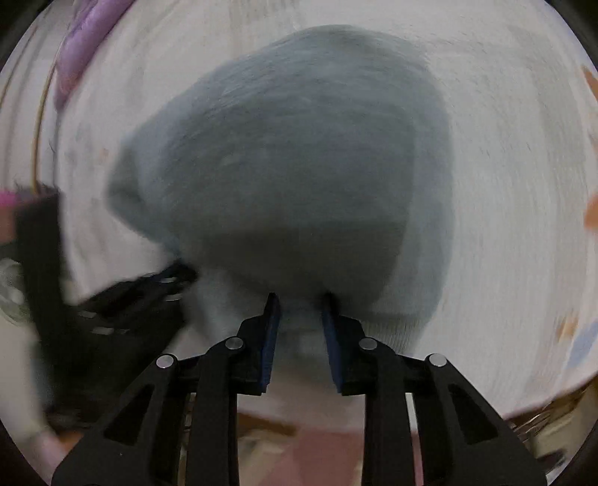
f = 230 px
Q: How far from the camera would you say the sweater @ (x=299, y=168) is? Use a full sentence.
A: The estimated depth of the sweater @ (x=299, y=168) from the camera is 15 cm.
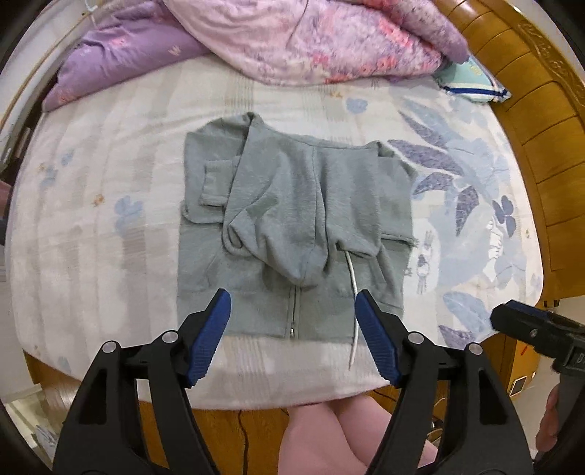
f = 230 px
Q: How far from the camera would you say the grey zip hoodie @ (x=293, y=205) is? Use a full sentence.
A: The estimated depth of the grey zip hoodie @ (x=293, y=205) from the camera is 39 cm.
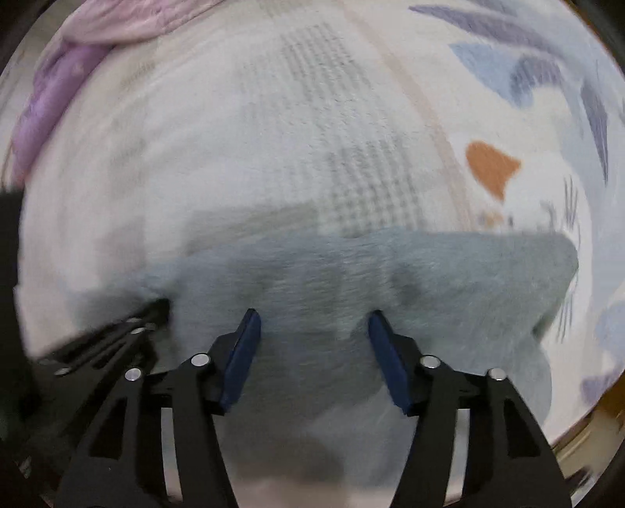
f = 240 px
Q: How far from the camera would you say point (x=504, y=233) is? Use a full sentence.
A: The estimated depth of point (x=504, y=233) from the camera is 12 cm.
